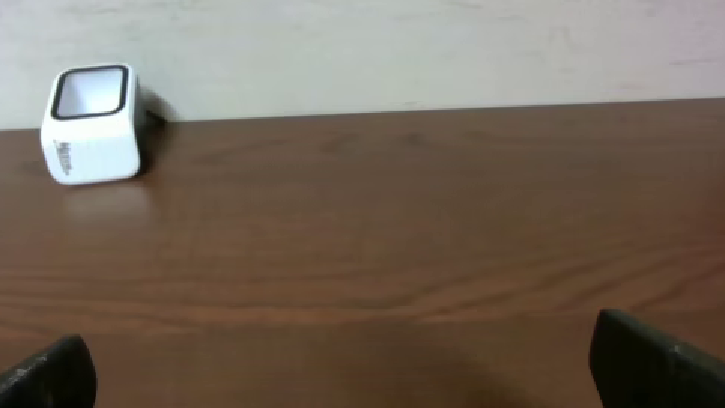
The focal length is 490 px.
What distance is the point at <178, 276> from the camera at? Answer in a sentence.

Seen from the camera, the point at <178, 276> lies at a depth of 36.4 cm.

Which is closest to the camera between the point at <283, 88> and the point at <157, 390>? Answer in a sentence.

Between the point at <283, 88> and the point at <157, 390>, the one closer to the camera is the point at <157, 390>.

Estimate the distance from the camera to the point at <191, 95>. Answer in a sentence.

From the viewpoint of this photo, the point at <191, 95> is 58.0 cm away.

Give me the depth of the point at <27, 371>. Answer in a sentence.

The point at <27, 371> appears at a camera distance of 7.2 cm.

